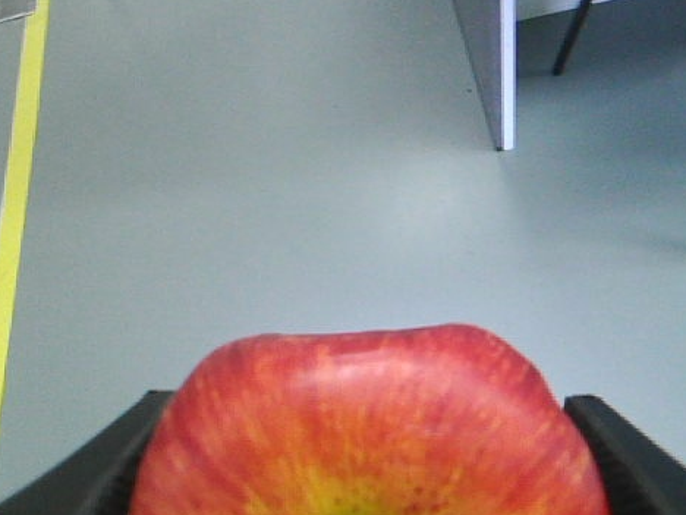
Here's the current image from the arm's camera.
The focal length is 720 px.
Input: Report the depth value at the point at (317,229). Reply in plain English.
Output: Seen from the camera, the point at (317,229) lies at a depth of 1399 mm.
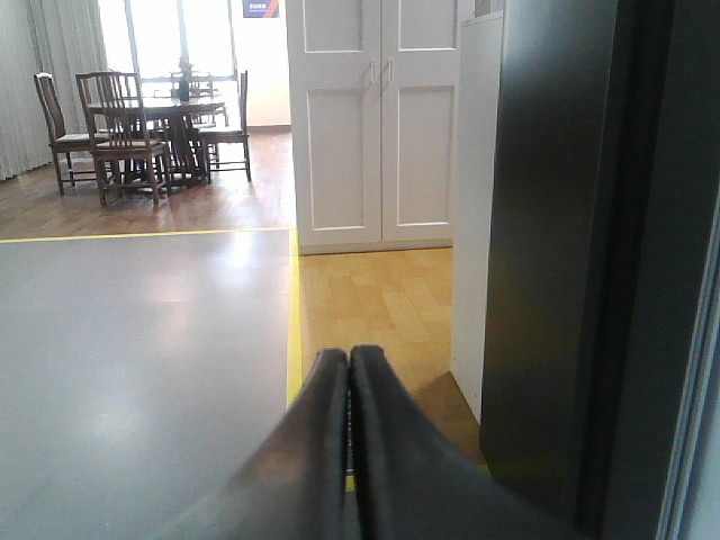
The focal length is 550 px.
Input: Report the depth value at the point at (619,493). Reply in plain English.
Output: Seen from the camera, the point at (619,493) lies at a depth of 404 mm.
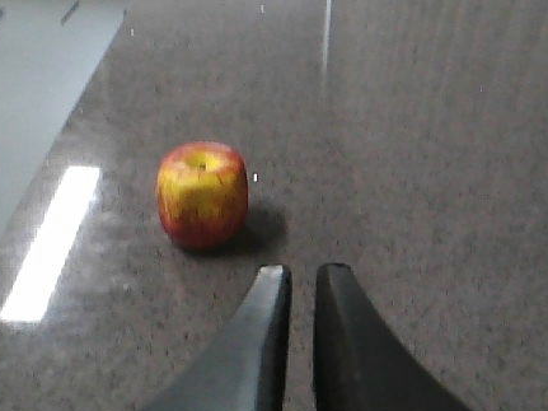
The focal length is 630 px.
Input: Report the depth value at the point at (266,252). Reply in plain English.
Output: Seen from the camera, the point at (266,252) lies at a depth of 476 mm.
